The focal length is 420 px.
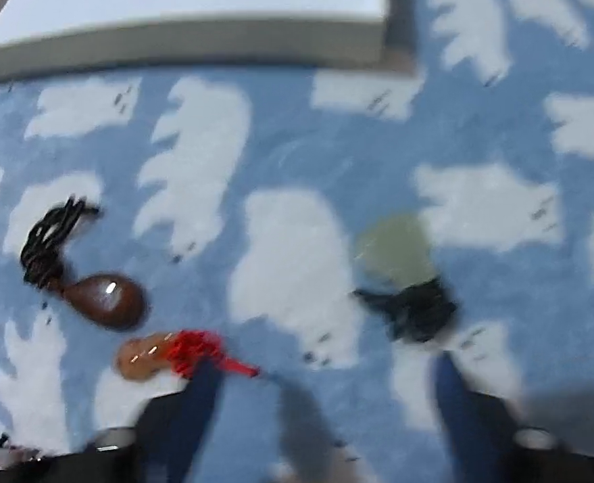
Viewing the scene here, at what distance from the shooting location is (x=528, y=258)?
0.167 metres

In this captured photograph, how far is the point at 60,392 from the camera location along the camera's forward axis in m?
0.159

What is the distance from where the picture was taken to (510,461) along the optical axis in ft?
0.217

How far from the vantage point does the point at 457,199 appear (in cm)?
17.8

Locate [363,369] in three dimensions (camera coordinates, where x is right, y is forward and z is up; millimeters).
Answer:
(26, 157, -50)

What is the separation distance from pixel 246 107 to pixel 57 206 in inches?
4.27

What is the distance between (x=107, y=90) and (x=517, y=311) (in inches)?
9.44

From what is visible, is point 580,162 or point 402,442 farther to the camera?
point 580,162

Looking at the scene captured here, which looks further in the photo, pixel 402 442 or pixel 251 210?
pixel 251 210

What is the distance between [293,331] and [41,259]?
0.392 ft

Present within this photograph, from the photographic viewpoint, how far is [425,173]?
0.182m

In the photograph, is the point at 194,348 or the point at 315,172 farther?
the point at 315,172

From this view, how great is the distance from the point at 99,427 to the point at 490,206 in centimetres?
20.1

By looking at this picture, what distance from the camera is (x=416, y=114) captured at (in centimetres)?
19.3

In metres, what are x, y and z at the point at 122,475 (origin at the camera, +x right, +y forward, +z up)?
(-0.036, 0.070, -0.047)

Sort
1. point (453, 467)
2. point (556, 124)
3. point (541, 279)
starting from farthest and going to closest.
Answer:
point (556, 124) → point (541, 279) → point (453, 467)

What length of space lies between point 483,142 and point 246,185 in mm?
116

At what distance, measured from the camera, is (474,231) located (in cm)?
17.2

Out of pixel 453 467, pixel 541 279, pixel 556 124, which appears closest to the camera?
pixel 453 467

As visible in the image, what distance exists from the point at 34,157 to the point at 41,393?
12.7cm

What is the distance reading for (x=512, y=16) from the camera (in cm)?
21.3

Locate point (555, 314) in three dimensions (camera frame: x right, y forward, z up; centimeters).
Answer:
(11.5, 15.7, -3.3)

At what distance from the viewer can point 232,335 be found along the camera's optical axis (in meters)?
0.164
